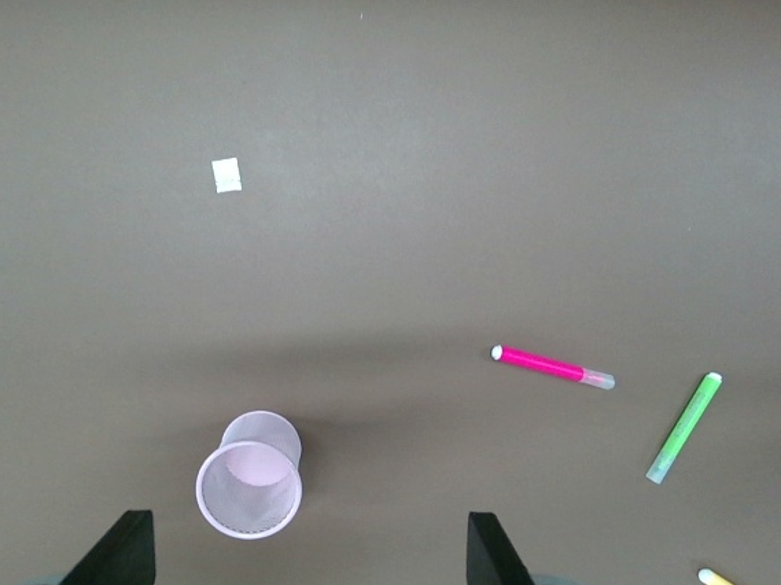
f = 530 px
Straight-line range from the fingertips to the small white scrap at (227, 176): 41.0 cm.
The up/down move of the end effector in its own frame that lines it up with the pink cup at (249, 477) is 12.7 cm down.
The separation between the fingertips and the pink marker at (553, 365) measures 43.4 cm.
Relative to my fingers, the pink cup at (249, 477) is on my left.
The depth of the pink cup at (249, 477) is 53.9 cm.
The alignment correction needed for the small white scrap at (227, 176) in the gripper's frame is 10.3 cm left and 17.1 cm up.
